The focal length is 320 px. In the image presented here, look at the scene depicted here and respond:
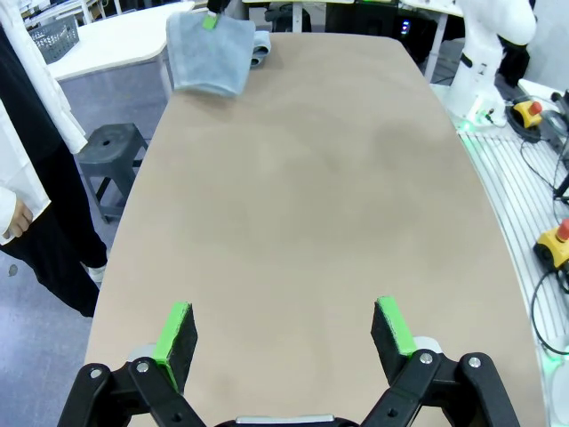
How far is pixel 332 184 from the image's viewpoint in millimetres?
491

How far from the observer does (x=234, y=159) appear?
52.4 centimetres

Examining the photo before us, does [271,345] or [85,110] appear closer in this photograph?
[271,345]

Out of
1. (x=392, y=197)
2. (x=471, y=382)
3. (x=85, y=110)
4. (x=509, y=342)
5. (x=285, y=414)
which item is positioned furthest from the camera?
(x=85, y=110)

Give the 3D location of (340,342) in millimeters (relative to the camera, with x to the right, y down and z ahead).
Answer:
(65, 143, 350)

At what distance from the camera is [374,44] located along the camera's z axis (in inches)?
31.39

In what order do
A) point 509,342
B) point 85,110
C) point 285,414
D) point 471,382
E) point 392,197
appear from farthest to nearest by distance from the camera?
point 85,110 → point 392,197 → point 509,342 → point 285,414 → point 471,382

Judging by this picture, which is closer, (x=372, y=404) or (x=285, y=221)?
(x=372, y=404)

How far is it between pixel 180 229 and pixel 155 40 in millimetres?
801

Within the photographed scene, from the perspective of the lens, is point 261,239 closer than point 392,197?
Yes

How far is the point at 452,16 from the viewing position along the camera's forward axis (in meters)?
1.401

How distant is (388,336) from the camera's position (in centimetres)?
11.4

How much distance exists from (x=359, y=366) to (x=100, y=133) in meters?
1.491

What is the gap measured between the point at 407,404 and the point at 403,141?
545mm

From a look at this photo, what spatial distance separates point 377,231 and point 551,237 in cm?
44.8

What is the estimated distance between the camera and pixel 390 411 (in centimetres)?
7.4

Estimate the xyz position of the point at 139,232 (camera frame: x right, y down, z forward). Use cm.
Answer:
(-21.3, 2.0, 44.3)

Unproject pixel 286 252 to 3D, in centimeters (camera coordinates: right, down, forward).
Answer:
(0.4, 4.4, 42.2)

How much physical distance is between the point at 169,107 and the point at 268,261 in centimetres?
42.7

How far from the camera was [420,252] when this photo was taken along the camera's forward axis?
0.418 metres

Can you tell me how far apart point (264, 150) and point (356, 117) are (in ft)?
0.651

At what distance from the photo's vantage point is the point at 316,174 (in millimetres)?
503

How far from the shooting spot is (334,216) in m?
0.455
